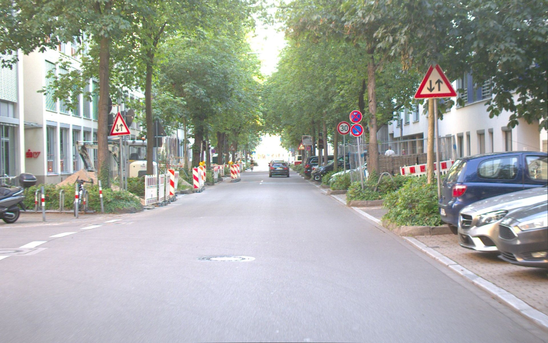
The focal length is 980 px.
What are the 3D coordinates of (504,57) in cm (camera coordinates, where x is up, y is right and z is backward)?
(200, 423, -1786)

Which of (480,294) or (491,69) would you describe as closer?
(480,294)

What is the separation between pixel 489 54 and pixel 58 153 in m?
33.6

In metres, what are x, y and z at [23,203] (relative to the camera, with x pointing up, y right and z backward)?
(-0.89, -6.38, -25.07)

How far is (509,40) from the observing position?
17.9 meters

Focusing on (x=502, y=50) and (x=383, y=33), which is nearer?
(x=502, y=50)

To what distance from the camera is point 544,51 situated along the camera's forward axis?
1971cm

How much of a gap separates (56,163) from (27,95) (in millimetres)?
5532

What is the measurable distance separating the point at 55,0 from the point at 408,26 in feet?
36.2

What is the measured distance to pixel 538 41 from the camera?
20548 mm

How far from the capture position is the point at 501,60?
17928mm

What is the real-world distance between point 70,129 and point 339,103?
1448cm

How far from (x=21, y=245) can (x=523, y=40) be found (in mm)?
9882

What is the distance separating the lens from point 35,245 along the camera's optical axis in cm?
1687

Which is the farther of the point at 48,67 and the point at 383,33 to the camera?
the point at 48,67

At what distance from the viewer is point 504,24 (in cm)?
1769

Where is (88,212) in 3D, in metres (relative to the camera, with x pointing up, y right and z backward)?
(-1.25, -5.23, -27.86)

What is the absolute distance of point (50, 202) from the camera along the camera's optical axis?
25.3 metres

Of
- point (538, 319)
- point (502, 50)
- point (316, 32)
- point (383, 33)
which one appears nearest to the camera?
point (538, 319)

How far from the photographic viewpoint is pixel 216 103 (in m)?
58.4

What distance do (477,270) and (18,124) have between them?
31.6 metres

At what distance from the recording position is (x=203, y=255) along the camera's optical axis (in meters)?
14.8

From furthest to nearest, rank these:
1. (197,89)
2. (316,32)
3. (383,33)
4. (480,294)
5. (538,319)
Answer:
(197,89)
(316,32)
(383,33)
(480,294)
(538,319)
